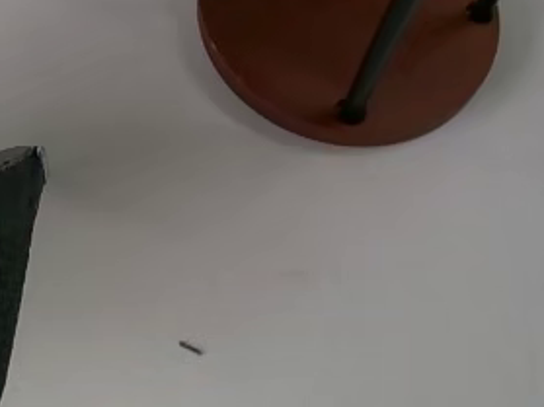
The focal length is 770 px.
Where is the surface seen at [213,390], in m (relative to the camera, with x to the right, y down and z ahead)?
(-0.016, 0.049, 0.210)

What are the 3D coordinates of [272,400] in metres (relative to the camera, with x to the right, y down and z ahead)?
(0.000, 0.052, 0.212)

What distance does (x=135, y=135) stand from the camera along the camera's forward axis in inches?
9.15

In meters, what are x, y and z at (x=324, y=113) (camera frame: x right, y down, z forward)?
(0.016, -0.028, 0.235)

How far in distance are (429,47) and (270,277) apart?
9.2 cm

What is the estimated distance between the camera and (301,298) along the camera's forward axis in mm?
222

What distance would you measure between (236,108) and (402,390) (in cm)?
9.6

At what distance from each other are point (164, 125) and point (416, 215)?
3.19 inches

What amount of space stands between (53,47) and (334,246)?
0.11 metres

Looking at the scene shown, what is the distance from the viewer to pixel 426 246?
0.766 feet

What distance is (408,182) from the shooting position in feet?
0.79

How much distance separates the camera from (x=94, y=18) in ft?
0.80

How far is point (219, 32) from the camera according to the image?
0.784ft

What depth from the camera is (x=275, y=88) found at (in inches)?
9.26

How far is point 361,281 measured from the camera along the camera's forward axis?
227 mm

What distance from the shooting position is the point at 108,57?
24.0 centimetres

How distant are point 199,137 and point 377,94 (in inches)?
2.23
